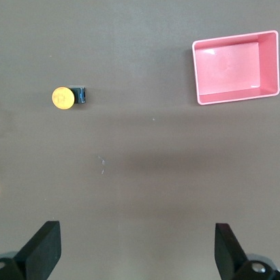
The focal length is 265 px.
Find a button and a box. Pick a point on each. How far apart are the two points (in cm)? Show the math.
Button: at (62, 97), depth ~ 45.8 cm
Box: at (238, 96), depth ~ 49.5 cm
Difference in the image plane ~ 31.9 cm
Depth difference = 49.5 - 45.8 = 3.7 cm
Total distance = sqrt(difference in the image plane**2 + depth difference**2) = sqrt(31.9**2 + 3.7**2) = 32.1 cm
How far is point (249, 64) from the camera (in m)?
0.516
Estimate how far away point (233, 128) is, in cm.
54.8
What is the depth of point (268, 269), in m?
0.104
